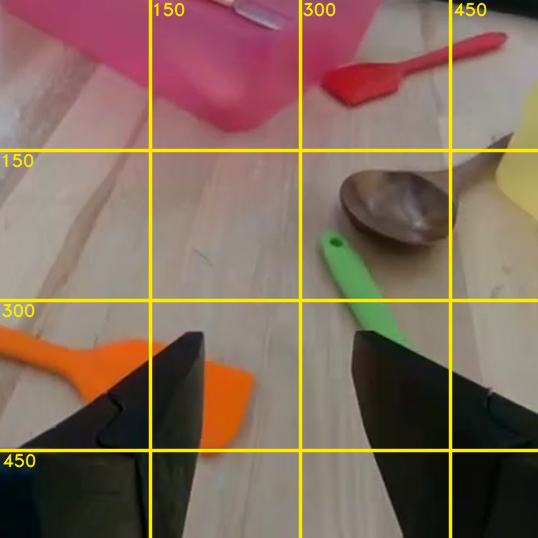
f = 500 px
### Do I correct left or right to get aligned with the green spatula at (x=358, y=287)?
Confirmed: right.

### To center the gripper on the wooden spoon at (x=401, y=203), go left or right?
I'm going with right.

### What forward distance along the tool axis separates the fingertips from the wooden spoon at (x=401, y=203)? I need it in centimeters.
About 15.8 cm, forward only.

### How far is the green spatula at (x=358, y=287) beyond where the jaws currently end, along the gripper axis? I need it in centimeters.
11.3 cm or so.

